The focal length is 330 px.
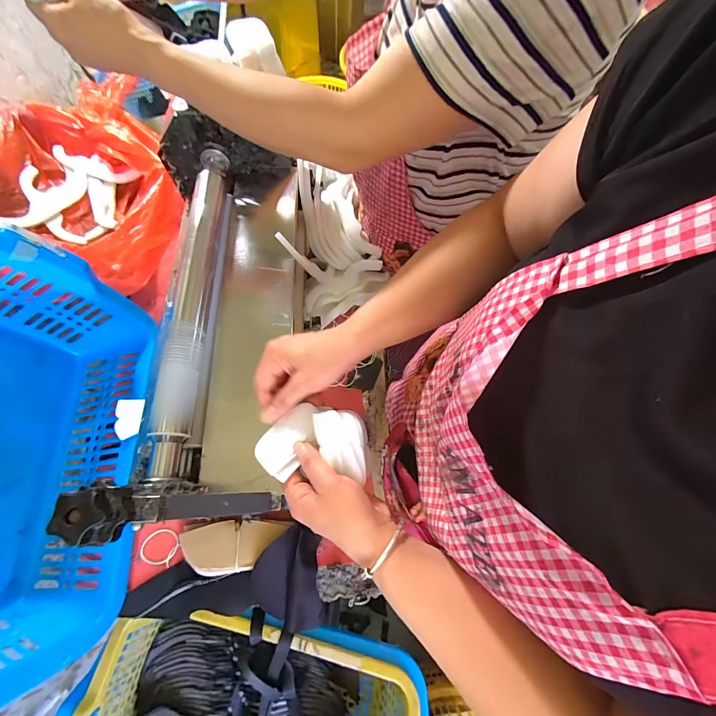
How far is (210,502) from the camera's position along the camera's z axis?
12.59 inches

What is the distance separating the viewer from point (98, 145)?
658 millimetres

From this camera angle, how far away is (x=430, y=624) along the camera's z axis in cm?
25.6

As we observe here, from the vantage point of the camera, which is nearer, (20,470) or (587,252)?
(587,252)

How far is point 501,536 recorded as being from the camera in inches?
7.81

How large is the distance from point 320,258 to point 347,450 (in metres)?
0.397

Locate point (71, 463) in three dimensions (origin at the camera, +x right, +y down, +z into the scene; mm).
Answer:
(-489, 180, 568)

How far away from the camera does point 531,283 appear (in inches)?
7.84

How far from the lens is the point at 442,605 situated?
260 mm

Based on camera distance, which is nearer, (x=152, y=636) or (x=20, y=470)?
(x=20, y=470)

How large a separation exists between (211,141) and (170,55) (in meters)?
0.186

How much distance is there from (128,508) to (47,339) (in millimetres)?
507

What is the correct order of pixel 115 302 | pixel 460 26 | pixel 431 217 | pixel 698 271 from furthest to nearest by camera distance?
1. pixel 115 302
2. pixel 431 217
3. pixel 460 26
4. pixel 698 271

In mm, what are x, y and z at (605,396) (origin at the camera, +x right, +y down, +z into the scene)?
(121, 19, 163)

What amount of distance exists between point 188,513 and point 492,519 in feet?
0.860

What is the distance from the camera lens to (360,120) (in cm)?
31.1

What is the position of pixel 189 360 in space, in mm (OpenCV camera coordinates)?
(-198, 3, 392)

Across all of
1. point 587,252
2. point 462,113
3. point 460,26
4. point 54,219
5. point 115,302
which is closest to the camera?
point 587,252

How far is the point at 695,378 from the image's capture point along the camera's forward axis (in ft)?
0.448

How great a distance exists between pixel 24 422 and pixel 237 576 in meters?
0.427

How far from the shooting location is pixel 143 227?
22.99 inches

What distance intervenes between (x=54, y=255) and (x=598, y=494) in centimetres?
65.2

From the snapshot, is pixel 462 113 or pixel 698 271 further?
pixel 462 113
